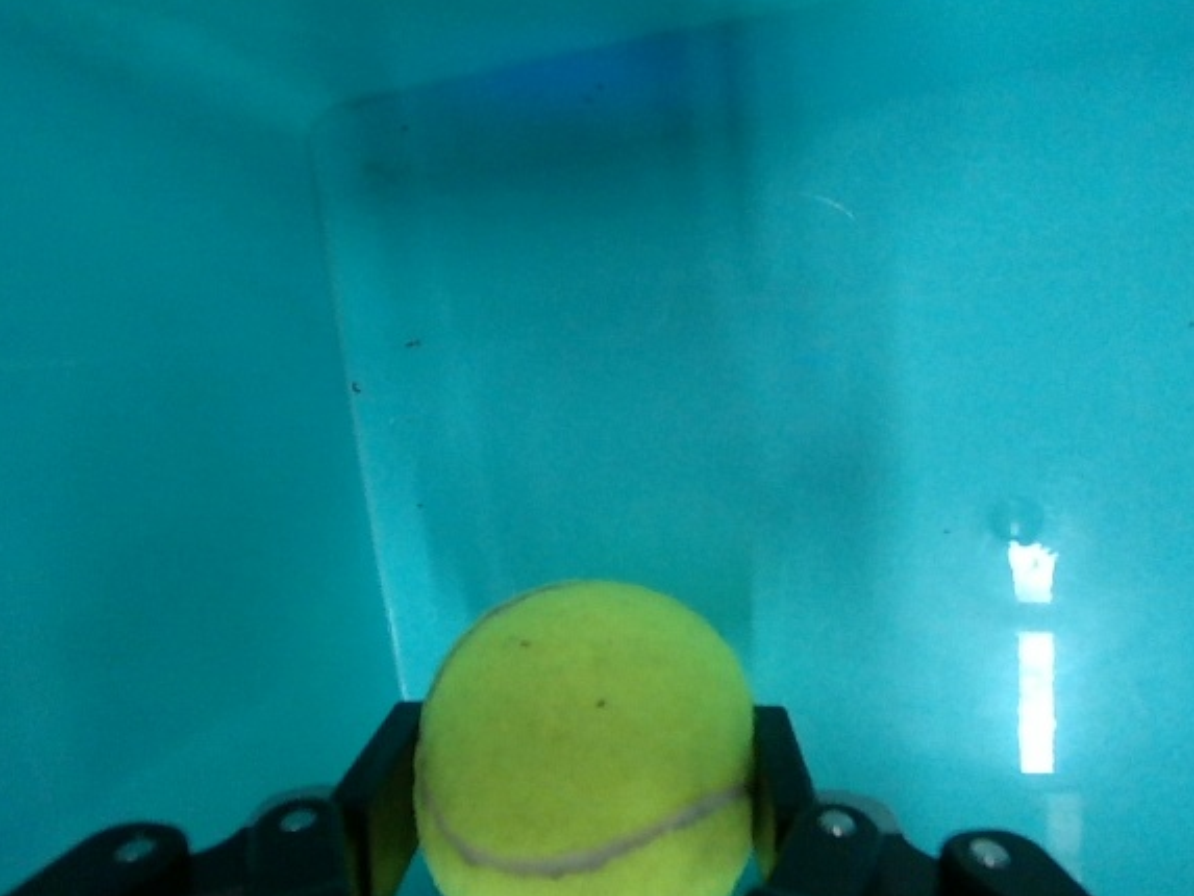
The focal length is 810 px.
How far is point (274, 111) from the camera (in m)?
0.175
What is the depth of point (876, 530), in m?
0.175
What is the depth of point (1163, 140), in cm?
15.1
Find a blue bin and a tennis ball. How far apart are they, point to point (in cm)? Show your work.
Blue bin: at (849, 303), depth: about 16.8 cm
Tennis ball: at (586, 744), depth: about 12.4 cm
Offset in the image plane: about 9.2 cm
Depth offset = 16.8 - 12.4 = 4.4 cm
Total distance = sqrt(offset in the image plane^2 + depth offset^2) = sqrt(9.2^2 + 4.4^2) = 10.2 cm
